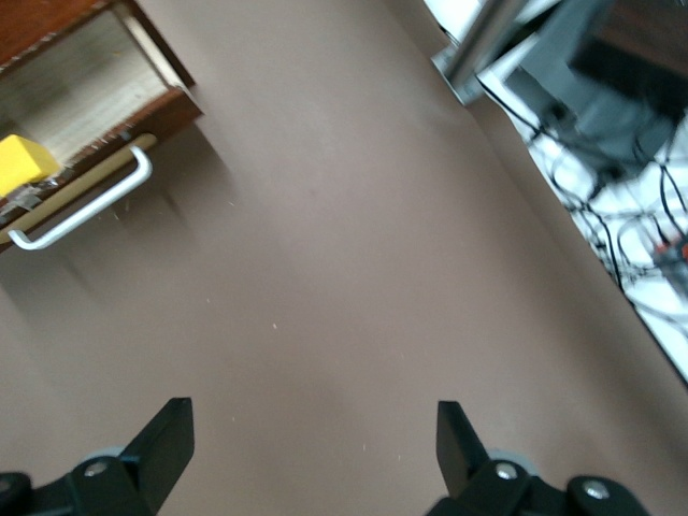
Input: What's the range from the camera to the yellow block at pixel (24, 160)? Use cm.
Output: 42.5
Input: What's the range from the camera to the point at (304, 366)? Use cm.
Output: 60.5
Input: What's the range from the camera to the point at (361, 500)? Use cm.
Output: 60.7
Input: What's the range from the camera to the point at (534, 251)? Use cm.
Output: 61.7
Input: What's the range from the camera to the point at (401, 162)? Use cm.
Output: 61.2
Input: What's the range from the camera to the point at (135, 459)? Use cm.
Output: 11.3
